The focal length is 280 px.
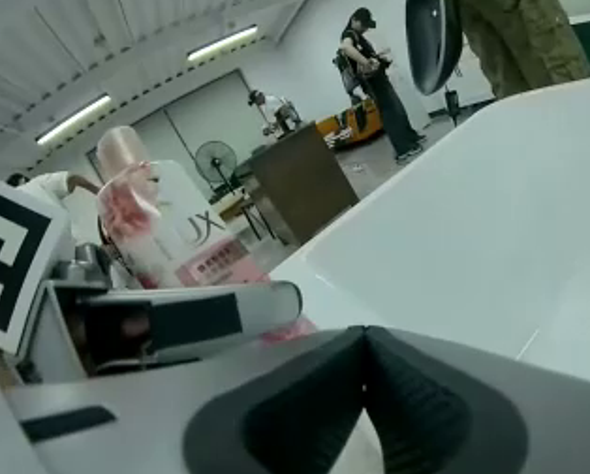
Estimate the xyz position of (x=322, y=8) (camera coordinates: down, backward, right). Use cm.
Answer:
(-373.5, -377.8, 27.0)

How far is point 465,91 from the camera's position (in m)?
2.293

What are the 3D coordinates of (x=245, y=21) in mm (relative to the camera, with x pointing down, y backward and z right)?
(-3524, -4020, -1014)

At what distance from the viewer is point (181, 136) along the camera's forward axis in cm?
489.1

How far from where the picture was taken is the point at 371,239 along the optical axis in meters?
0.490

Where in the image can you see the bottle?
(166, 224)

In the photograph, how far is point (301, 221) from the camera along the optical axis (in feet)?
5.548

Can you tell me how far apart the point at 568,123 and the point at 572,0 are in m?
2.672

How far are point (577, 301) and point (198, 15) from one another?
4.828 metres

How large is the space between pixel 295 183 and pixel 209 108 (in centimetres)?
410.2

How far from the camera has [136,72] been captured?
12.554ft

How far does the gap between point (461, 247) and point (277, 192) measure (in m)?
1.216

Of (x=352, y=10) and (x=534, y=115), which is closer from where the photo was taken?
(x=534, y=115)

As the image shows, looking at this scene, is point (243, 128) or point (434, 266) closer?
point (434, 266)

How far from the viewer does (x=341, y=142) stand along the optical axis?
4.708 meters

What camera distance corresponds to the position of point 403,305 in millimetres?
509

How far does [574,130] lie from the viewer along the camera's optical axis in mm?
400

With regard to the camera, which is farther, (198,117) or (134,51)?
(198,117)
